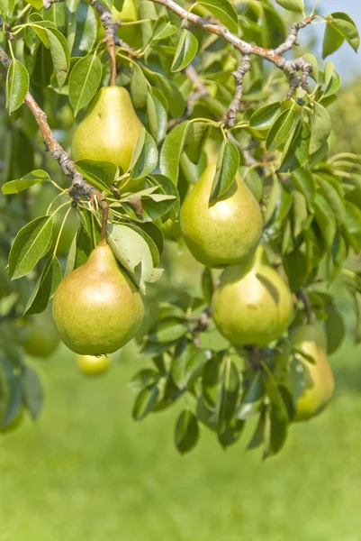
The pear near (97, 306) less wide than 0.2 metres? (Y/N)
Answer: Y
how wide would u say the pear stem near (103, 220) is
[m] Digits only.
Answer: 0.004
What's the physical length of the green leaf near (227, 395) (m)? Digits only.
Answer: 0.079
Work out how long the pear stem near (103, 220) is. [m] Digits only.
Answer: 0.033
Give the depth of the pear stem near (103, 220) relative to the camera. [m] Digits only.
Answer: 0.961
